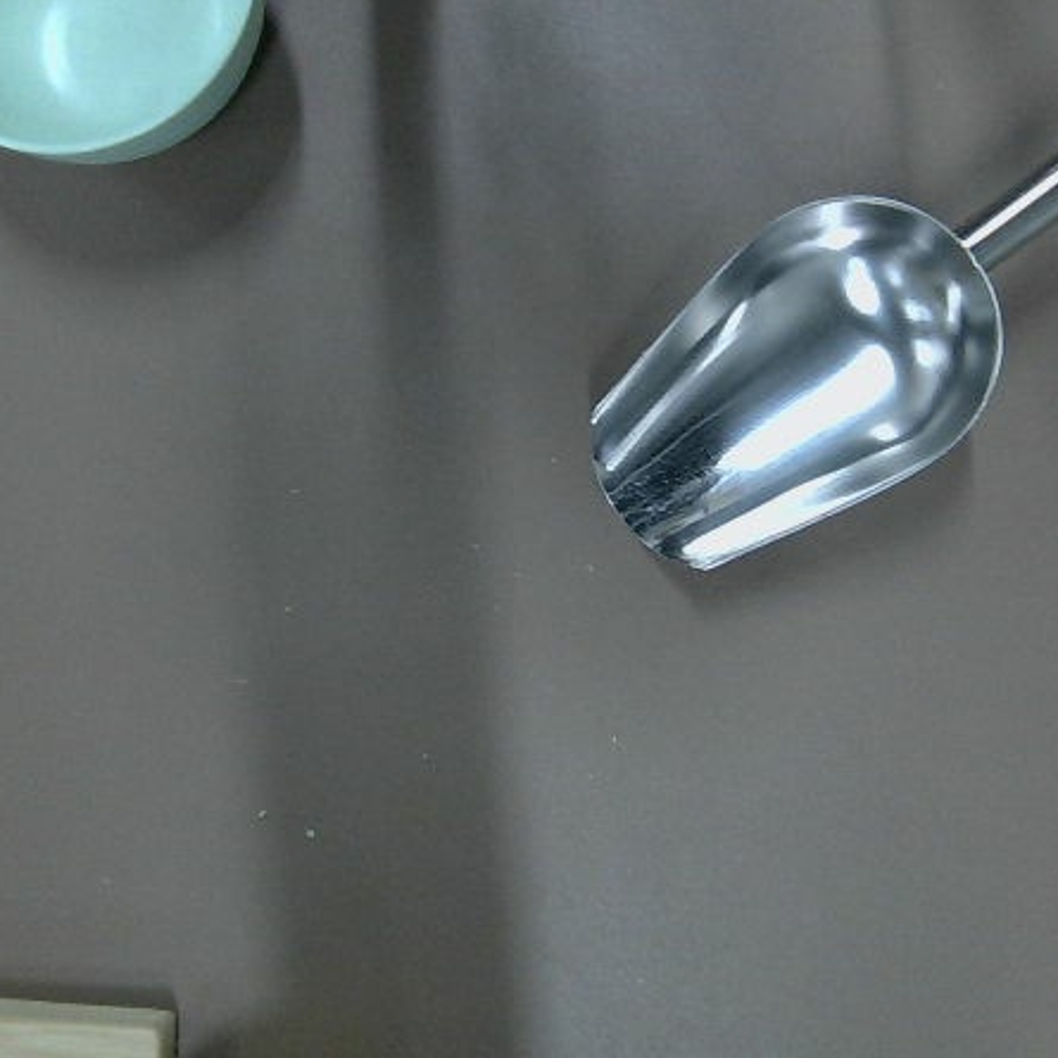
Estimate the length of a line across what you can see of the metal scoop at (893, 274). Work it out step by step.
True size ≈ 8.3 cm
Endpoints: (822, 202), (995, 376)
Apparent size = √((995 - 822)² + (376 - 202)²) = 245 px
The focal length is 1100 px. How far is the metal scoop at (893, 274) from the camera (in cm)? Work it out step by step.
Distance from the camera = focal length · true size / apparent size = 1100 · 8.3 / 245 = 37.3 cm
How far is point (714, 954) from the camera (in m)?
0.40
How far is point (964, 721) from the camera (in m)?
0.40
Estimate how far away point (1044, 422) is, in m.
0.41
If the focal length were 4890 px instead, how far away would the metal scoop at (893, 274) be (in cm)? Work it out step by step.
Distance from the camera = focal length · true size / apparent size = 4890 · 8.3 / 245 = 165.7 cm
